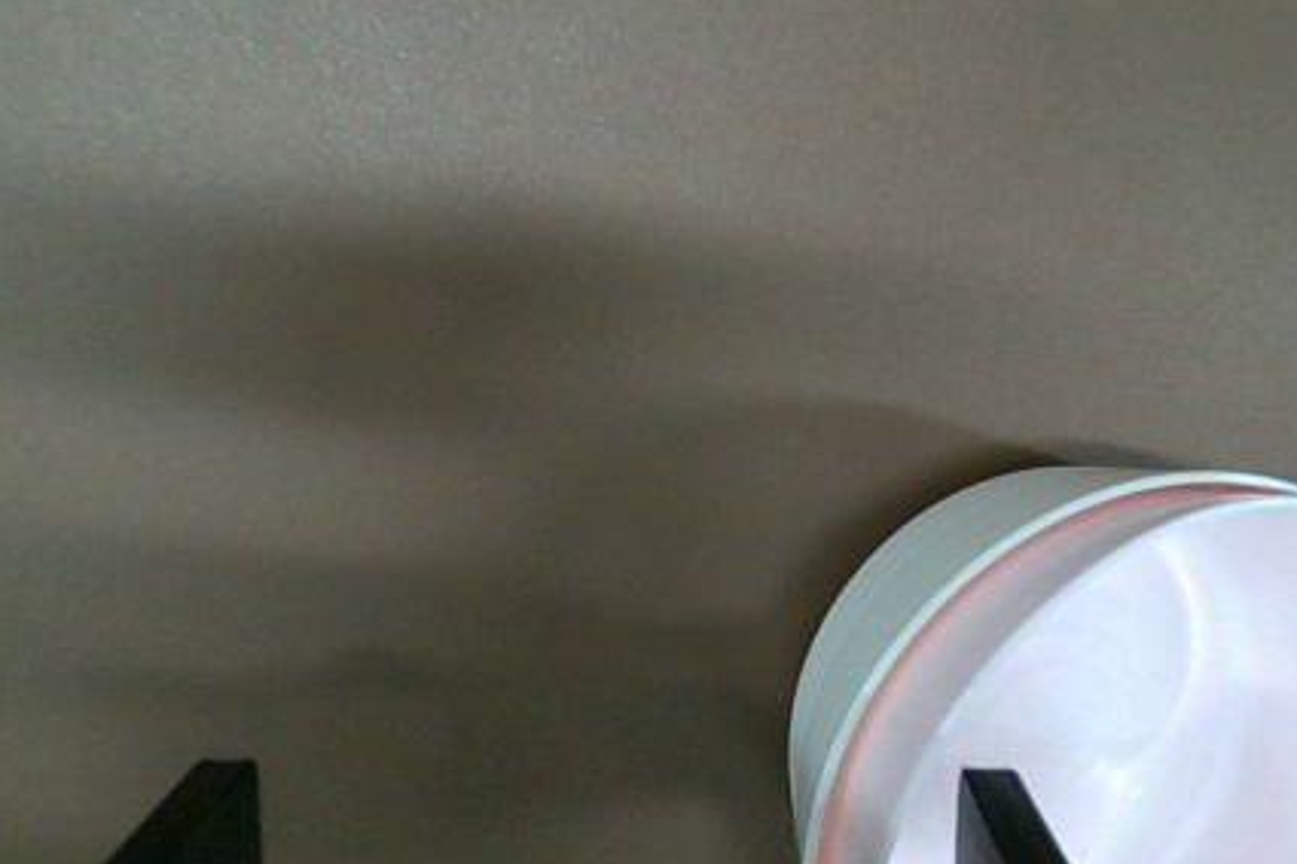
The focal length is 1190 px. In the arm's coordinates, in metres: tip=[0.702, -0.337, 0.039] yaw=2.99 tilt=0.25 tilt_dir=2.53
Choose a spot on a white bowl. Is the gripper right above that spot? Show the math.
White bowl: at (1231, 679)
Going straight down, the gripper lands at: (569, 648)
Gap right in the picture ≈ 0.124 m
Gap up in the picture ≈ -0.015 m
Picture right, in the arm's axes = (cos(yaw), sin(yaw)) = (cos(2.99), sin(2.99)) = (-0.989, 0.151)
Picture up, in the arm's axes = (-sin(yaw), cos(yaw)) = (-0.151, -0.989)
Move = gap right × picture right + gap up × picture up = 0.124 × (-0.989, 0.151) + (-0.015) × (-0.151, -0.989) = (-0.120, 0.034) m
New position = tip + move = (0.702, -0.337) + (-0.120, 0.034) = (0.582, -0.303) m
Distance to move = √((-0.120)² + 0.034²) = 0.125 m
Lined up (within 0.02 m)? 0.125 ≥ 0.02, so no
